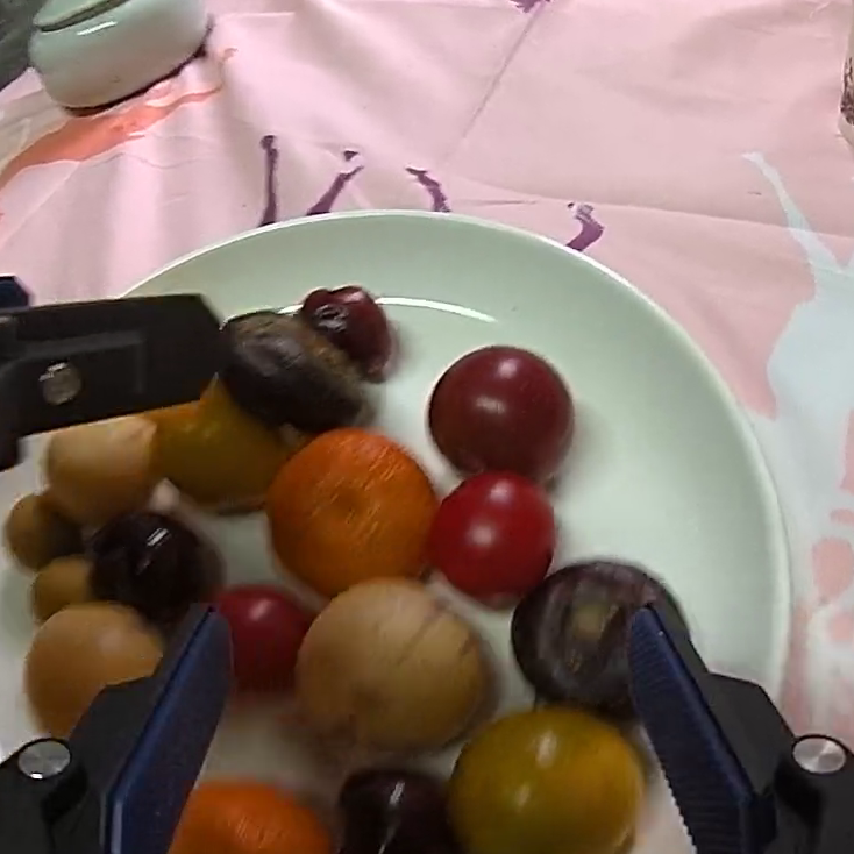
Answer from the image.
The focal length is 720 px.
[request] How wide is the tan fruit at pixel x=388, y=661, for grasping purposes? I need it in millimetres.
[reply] Approx. 44mm.
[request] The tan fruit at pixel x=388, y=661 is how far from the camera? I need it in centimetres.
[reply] Approx. 14.5cm.
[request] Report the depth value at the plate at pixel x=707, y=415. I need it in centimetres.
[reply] Approx. 18.0cm.
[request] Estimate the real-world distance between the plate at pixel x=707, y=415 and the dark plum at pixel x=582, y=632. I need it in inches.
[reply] Approx. 2.7in.
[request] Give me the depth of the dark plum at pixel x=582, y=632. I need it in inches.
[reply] Approx. 6.1in.
